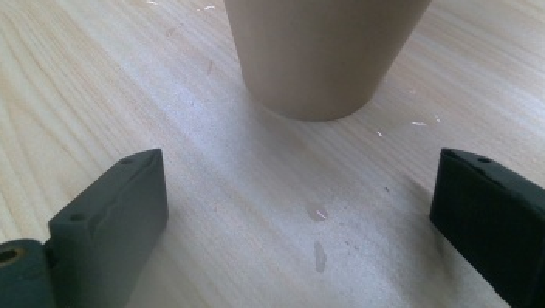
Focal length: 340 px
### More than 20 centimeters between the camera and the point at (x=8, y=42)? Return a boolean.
False

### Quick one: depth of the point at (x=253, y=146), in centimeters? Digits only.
11.4

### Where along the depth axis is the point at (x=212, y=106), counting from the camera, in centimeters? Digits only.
12.2

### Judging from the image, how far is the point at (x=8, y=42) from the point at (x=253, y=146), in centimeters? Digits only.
11.5

